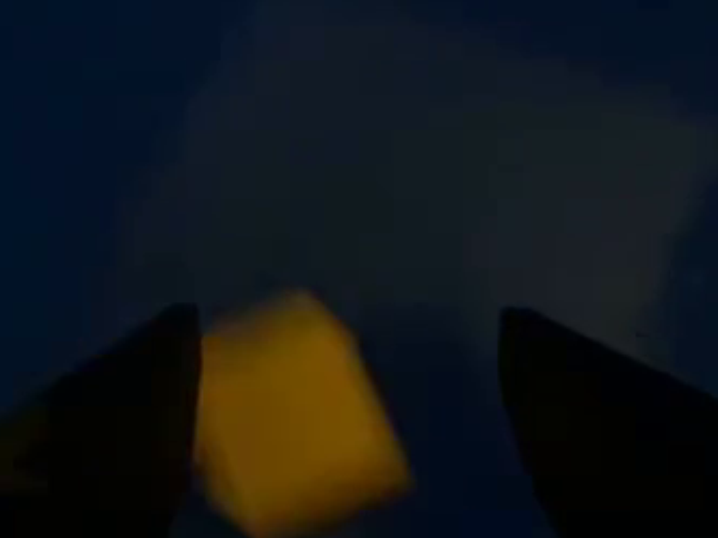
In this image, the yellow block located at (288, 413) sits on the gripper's left.
